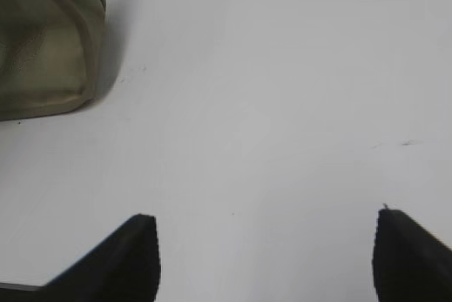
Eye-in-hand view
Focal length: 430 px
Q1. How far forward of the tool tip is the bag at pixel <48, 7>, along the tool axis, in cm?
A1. 25.3

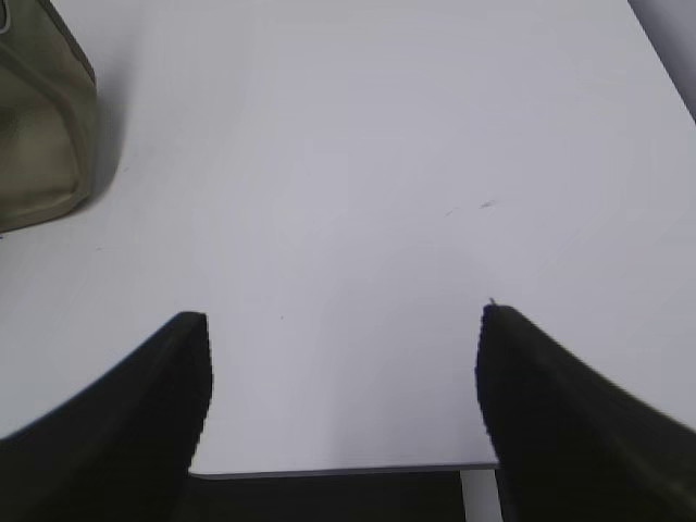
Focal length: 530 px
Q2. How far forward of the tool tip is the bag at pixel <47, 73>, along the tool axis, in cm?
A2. 25.6

